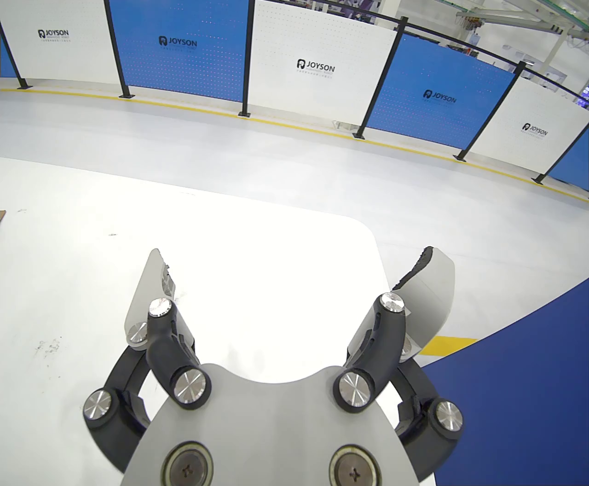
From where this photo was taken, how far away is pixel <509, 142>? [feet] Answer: 8.3 feet
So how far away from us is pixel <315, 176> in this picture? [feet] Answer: 6.0 feet
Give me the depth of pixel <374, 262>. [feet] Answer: 1.2 feet
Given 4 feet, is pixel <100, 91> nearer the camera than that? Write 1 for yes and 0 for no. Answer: 0
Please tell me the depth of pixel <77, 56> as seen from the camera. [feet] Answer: 6.7 feet
